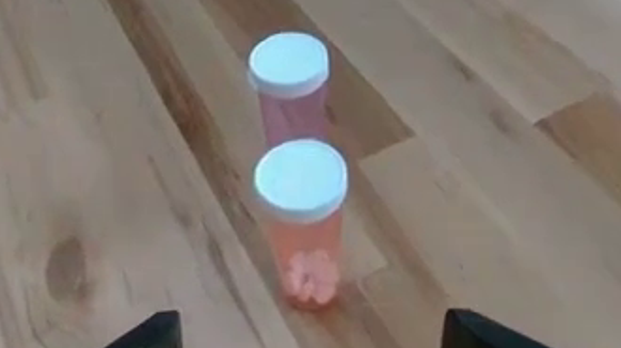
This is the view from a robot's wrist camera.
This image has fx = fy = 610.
If rows were numbered upward starting from the bottom edge, which of the white cap located at (300,179) or the pink bottle located at (286,61) would be in a higher-numbered row?
the pink bottle

Would the pink bottle located at (286,61) have a smaller row number than the white cap located at (300,179) in an image array where row 0 is the top?
yes

